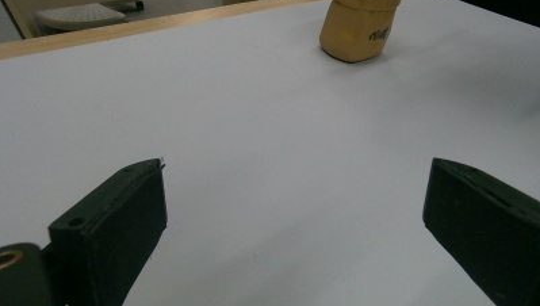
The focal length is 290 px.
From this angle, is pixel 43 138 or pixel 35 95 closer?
pixel 43 138

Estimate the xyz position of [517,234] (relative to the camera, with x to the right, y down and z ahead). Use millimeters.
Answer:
(54, 18, 65)

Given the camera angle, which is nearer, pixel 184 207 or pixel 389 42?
pixel 184 207

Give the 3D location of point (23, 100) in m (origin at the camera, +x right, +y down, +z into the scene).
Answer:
(-0.222, -0.047, 0.258)

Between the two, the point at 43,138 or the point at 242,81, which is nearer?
the point at 43,138

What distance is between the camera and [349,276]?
6.63 inches

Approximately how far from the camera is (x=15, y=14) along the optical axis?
3.432ft

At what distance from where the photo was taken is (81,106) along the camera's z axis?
25.9 cm

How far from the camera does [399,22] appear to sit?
456 millimetres

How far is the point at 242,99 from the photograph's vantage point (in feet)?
0.93

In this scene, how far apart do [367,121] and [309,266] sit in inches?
6.10

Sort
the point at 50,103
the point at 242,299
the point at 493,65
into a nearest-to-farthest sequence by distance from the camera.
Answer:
the point at 242,299
the point at 50,103
the point at 493,65

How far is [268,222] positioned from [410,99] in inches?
8.27

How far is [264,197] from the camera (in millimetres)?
204

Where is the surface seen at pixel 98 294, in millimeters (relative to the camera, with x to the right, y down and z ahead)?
(-36, 30, 60)

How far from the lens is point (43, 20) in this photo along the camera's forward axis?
152.7cm

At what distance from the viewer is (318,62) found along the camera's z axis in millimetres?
347

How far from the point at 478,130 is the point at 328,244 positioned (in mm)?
199

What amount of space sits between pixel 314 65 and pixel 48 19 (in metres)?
1.79

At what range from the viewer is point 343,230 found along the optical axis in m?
0.19

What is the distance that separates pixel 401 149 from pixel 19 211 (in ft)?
0.92

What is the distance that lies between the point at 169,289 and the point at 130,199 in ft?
0.35

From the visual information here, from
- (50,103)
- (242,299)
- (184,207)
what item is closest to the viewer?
(242,299)
